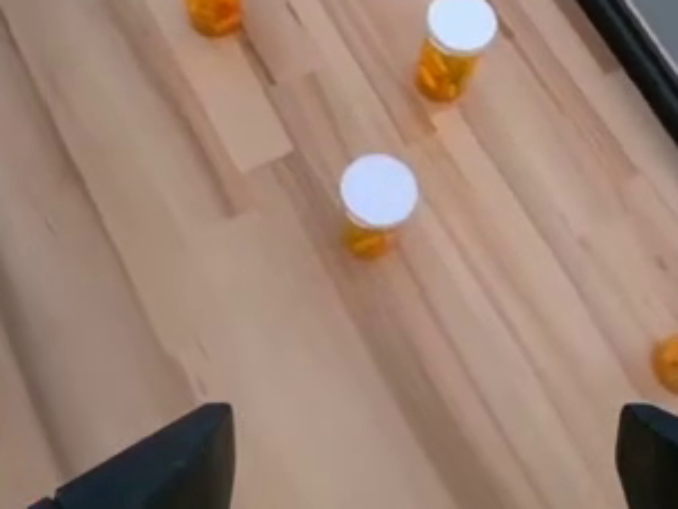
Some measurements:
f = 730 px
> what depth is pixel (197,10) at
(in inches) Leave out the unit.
20.2
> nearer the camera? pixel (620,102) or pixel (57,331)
pixel (57,331)
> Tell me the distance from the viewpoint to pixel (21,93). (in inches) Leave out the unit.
20.0
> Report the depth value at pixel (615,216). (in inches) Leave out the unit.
20.0
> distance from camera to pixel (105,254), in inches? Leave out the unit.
18.6
